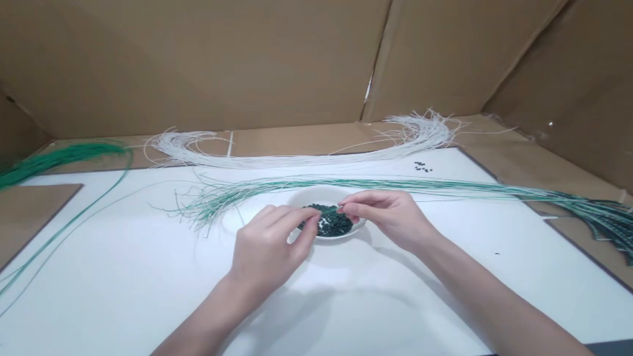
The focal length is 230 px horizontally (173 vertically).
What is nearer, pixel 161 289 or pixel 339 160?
pixel 161 289

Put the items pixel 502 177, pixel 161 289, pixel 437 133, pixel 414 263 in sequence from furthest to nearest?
pixel 437 133, pixel 502 177, pixel 414 263, pixel 161 289

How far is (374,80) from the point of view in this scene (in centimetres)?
55.9

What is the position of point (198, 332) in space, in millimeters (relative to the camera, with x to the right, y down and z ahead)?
(-98, 169, 184)

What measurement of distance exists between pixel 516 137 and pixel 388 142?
311mm

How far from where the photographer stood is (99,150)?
47.9 cm

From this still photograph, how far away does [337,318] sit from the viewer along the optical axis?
258 millimetres

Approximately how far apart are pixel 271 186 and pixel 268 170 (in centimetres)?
5.5

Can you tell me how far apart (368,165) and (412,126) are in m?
0.23

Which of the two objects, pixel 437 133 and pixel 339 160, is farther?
pixel 437 133

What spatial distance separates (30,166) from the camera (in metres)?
0.42

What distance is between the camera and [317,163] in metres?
0.49

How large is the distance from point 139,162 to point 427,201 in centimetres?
56.9

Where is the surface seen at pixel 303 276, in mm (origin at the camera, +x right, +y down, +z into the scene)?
(-18, 164, 294)

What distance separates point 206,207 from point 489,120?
755 millimetres

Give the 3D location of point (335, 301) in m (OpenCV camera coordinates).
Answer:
(0.020, 0.188, 0.272)

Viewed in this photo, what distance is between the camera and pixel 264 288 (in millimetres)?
198

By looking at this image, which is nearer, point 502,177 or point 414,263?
point 414,263

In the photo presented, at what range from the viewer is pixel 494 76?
1.966ft

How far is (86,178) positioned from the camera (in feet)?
1.37

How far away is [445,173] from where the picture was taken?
18.81 inches

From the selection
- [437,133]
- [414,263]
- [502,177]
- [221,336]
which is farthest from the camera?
[437,133]

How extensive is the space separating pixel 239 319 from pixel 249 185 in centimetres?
27.6
